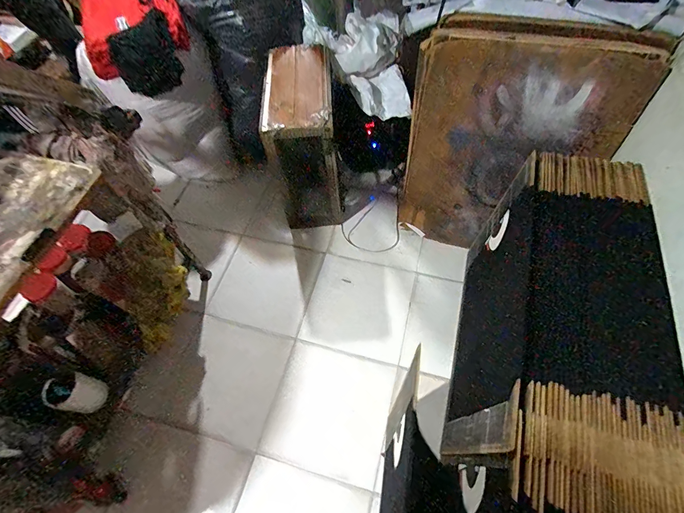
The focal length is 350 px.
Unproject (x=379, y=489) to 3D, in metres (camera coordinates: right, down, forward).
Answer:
(0.117, 0.731, 1.095)

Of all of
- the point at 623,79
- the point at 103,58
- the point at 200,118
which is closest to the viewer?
the point at 623,79

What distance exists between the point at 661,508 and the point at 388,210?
121.8cm

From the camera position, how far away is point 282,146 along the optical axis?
4.439 ft

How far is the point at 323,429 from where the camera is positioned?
3.914 feet

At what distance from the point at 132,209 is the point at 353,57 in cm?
101.5

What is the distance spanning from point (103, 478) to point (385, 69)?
1838mm

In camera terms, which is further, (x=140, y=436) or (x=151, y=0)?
(x=151, y=0)

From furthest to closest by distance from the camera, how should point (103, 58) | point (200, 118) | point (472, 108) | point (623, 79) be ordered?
1. point (200, 118)
2. point (103, 58)
3. point (472, 108)
4. point (623, 79)

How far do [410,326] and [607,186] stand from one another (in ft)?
2.552

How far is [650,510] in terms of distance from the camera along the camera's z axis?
1.915ft

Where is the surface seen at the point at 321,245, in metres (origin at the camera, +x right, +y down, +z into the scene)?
(-0.096, -0.051, 1.617)

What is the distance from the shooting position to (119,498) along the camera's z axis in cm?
115.3

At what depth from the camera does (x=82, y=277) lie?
1.213 meters

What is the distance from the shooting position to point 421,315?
4.578 ft

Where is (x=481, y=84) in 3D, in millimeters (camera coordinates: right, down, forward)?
(441, -544, 1103)

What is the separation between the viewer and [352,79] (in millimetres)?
1431

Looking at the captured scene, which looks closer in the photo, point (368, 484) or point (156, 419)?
point (368, 484)

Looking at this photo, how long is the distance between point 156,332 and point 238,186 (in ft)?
2.857

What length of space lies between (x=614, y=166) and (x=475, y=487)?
0.915 metres

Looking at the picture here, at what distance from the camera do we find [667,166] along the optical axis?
901 mm

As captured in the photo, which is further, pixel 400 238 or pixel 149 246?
pixel 400 238

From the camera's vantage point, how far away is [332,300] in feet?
4.700
